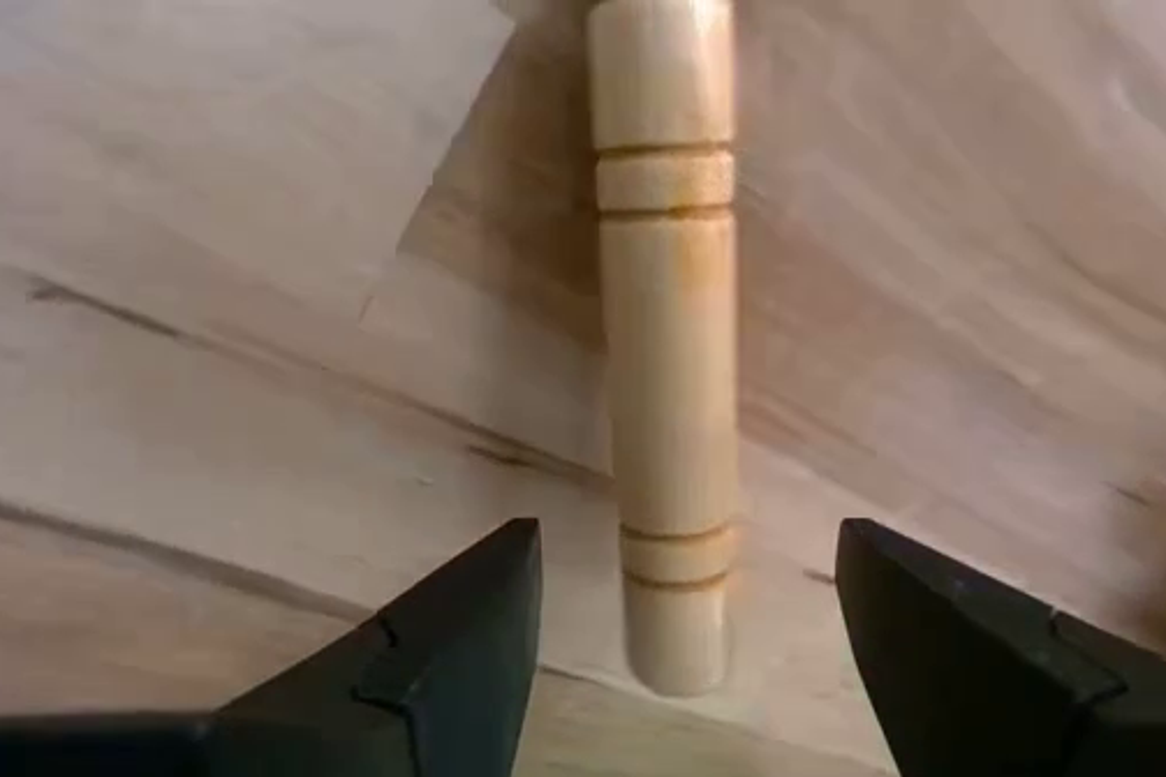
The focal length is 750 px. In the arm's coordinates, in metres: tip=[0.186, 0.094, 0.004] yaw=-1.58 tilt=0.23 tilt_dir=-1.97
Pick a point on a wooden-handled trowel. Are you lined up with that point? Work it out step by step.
Wooden-handled trowel: pixel (665, 348)
Going straight down, the gripper lands at: (705, 544)
Error right in the picture ≈ -0.006 m
Error up in the picture ≈ 0.031 m
Picture right, in the arm's axes = (cos(yaw), sin(yaw)) = (cos(-1.58), sin(-1.58)) = (-0.009, -1.000)
Picture up, in the arm's axes = (-sin(yaw), cos(yaw)) = (1.000, -0.009)
Move = error right × picture right + error up × picture up = -0.006 × (-0.009, -1.000) + 0.031 × (1.000, -0.009) = (0.031, 0.006) m
Target = tip + move = (0.186, 0.094) + (0.031, 0.006) = (0.217, 0.100) m
Distance to move = √(0.031² + 0.006²) = 0.032 m
Lined up (within 0.02 m)? 0.032 ≥ 0.02, so no
